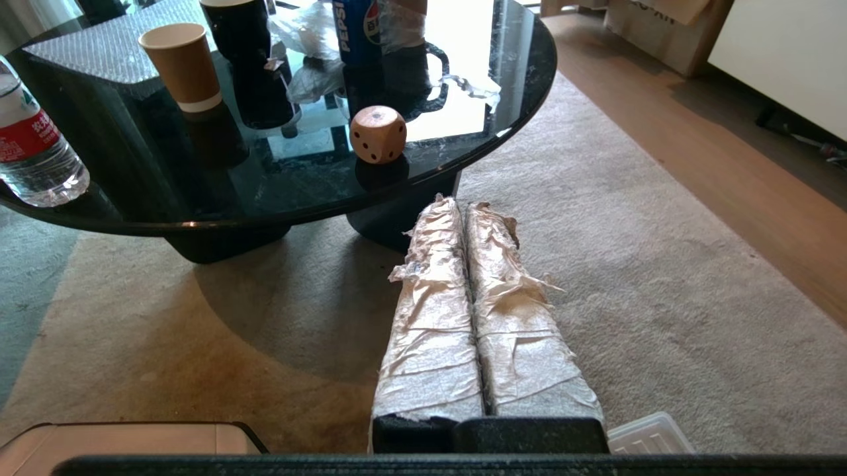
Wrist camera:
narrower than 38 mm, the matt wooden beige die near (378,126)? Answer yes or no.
no
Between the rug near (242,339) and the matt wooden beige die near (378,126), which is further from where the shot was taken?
rug
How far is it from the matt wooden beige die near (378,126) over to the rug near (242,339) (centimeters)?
59.4
